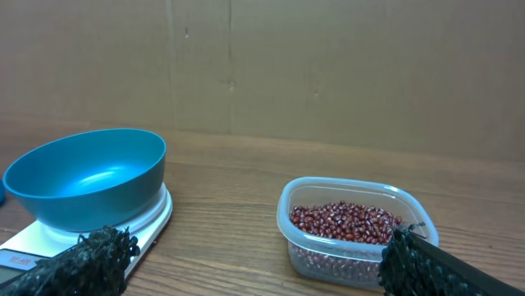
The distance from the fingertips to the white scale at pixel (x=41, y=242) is 13.0 inches.
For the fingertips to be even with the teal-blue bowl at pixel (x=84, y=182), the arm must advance 9.5 inches.
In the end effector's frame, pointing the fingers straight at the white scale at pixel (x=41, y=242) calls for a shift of 9.8 inches left and 5.9 inches down.
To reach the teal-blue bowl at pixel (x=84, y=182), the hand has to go left.
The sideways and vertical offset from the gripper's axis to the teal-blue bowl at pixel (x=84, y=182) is 9.7 inches left and 5.0 inches down.
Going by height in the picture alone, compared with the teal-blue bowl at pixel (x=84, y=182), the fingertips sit lower.
